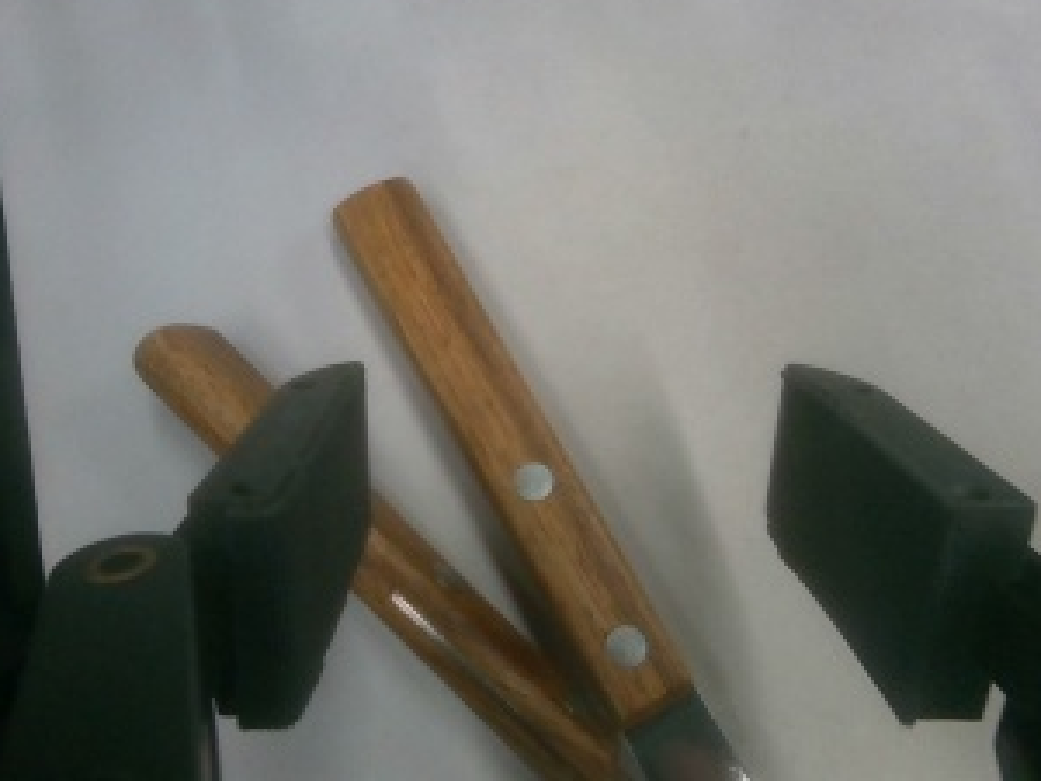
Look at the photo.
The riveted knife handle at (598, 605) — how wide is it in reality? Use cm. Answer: about 1.3 centimeters
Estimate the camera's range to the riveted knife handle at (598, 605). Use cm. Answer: about 11.1 centimeters
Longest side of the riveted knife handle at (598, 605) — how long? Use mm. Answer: about 95 millimeters
